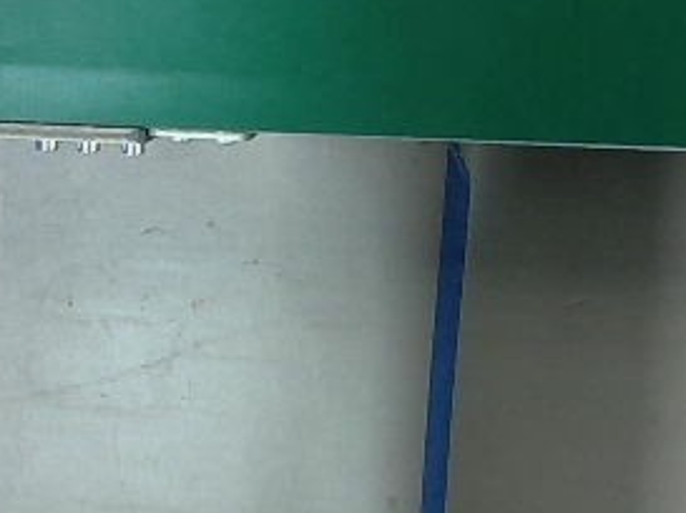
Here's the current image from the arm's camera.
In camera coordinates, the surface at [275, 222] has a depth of 46.0 centimeters.
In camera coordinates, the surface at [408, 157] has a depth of 45.4 centimeters.
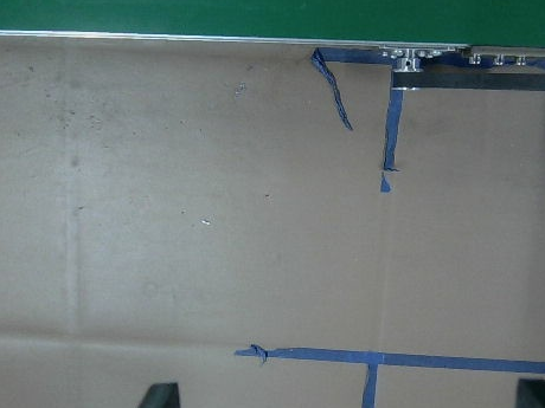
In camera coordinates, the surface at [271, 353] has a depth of 45.6 centimeters.
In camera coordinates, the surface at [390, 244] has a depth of 43.2 centimeters.
